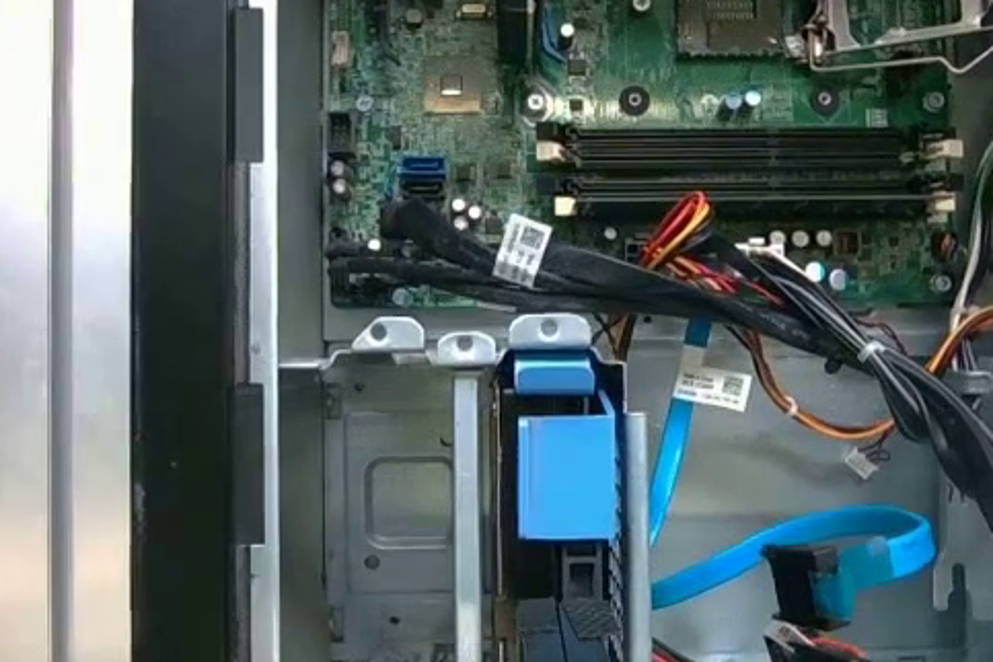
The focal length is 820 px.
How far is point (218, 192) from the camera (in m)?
0.158
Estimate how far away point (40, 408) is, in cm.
33.1
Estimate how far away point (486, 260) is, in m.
0.249
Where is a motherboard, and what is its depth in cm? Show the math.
Position in the image: (574, 5)
Edges: (327, 64), (944, 64)
Size in pixels = 944 − 327 = 617 px
Real size ≈ 24.1 cm
Distance = focal length × real size ÷ size in pixels = 820 × 24.1 ÷ 617 = 32.0 cm
